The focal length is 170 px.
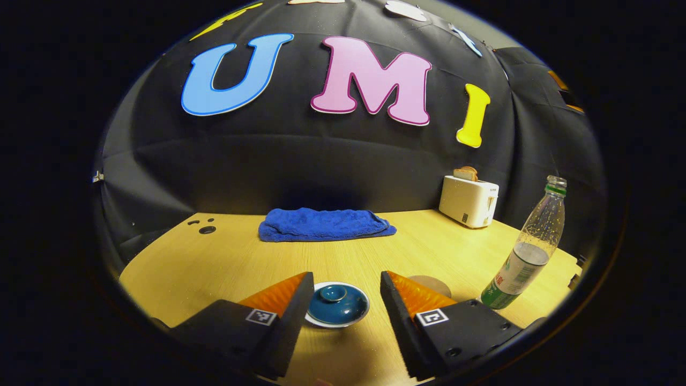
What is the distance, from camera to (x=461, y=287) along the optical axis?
0.200 m

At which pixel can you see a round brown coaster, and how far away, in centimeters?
[429,283], 22.4 centimeters

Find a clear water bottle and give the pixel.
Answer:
(528,246)

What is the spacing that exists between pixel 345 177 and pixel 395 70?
0.405m

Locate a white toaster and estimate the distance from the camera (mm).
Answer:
[468,199], 433 mm

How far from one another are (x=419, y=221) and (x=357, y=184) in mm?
240

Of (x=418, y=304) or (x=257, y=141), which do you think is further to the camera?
(x=257, y=141)

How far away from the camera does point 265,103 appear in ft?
1.086

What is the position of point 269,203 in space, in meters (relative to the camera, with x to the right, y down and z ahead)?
(-0.218, 0.030, 0.472)

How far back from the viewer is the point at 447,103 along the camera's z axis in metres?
0.417

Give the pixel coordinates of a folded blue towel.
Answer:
[326, 224]

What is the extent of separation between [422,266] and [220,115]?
0.608m

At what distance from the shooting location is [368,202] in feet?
1.737

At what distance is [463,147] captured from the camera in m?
0.492

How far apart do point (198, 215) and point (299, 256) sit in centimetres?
44.1

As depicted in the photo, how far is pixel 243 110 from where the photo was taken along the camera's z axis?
0.322 metres

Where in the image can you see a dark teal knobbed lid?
[336,303]

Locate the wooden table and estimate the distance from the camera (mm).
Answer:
(224, 267), 228 mm

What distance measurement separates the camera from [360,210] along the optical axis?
505 millimetres

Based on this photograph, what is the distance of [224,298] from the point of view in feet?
0.513

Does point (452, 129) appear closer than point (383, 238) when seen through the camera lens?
No

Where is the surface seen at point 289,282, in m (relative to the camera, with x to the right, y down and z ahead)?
(-0.044, 0.080, 0.117)

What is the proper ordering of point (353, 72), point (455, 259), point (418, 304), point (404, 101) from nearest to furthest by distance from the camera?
point (418, 304) → point (455, 259) → point (353, 72) → point (404, 101)
